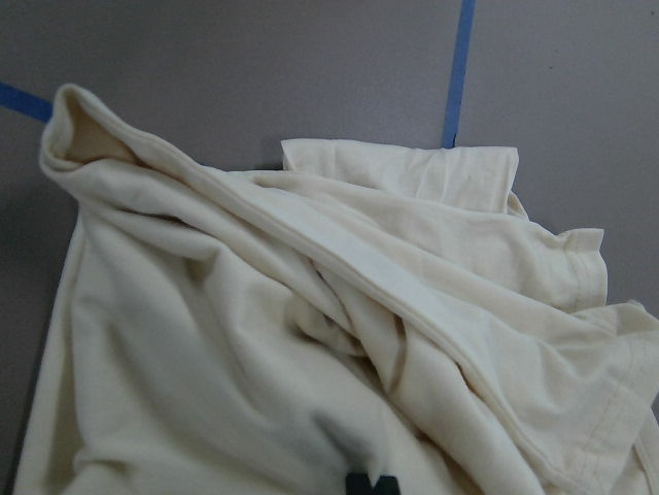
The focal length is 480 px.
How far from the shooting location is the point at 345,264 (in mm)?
183

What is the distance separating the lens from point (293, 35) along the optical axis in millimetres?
269

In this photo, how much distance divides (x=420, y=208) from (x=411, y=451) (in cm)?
11.6

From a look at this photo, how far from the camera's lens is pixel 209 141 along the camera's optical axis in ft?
0.748

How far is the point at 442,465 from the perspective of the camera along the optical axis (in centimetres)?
18.7

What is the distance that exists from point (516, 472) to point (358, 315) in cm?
8.4

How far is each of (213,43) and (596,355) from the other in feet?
0.826

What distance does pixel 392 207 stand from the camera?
23.9 cm

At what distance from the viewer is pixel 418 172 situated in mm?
256

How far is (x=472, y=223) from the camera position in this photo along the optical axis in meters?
0.255

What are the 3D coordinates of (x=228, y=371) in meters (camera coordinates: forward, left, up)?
(0.172, 0.037, -0.045)

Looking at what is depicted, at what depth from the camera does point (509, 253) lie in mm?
259

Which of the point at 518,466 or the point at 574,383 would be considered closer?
the point at 518,466

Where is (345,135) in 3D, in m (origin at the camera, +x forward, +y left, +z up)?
(0.259, -0.008, 0.060)

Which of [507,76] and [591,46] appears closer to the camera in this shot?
[507,76]

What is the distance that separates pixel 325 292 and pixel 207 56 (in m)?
0.142

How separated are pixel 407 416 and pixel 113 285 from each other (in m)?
0.123

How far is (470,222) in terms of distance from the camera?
254 mm

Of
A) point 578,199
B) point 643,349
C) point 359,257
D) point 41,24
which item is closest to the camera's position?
point 359,257

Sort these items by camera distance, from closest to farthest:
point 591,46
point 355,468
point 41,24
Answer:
point 355,468
point 41,24
point 591,46

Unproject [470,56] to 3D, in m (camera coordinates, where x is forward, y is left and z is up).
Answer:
(0.318, -0.093, 0.127)

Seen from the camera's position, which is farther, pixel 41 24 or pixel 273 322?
pixel 41 24

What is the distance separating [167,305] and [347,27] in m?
0.202
